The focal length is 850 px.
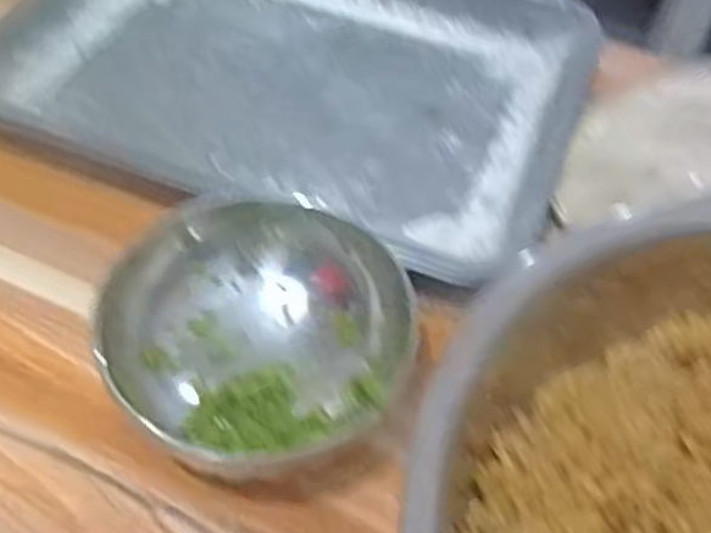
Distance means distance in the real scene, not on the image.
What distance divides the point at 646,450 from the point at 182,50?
1.417 ft

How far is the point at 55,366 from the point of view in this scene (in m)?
0.464

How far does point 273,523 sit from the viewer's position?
41.8cm

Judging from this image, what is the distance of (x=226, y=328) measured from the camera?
0.466 meters

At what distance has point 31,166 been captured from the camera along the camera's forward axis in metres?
0.552

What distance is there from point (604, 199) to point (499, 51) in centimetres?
18.5

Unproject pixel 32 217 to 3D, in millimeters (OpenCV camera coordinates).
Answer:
(-203, -31, 529)

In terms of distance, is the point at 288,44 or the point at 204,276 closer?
the point at 204,276

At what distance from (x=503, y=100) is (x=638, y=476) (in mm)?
321

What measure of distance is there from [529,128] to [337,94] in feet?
0.461

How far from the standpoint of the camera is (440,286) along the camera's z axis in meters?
0.474

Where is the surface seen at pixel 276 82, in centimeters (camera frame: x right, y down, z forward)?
(-5.8, -13.6, 62.0)

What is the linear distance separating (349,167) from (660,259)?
208mm

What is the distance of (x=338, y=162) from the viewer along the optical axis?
1.885 feet

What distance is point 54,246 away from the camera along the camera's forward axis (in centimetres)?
51.3

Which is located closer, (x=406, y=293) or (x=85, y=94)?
(x=406, y=293)

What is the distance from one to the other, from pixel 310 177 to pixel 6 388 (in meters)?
0.226

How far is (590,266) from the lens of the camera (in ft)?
1.263

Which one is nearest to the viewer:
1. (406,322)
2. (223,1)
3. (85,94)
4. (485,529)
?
(485,529)

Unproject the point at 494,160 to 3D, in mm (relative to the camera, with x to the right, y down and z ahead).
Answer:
(95, -73, 582)

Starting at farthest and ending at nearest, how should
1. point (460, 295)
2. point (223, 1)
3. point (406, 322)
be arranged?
point (223, 1)
point (460, 295)
point (406, 322)

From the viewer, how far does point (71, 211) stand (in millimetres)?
534

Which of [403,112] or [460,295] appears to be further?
[403,112]
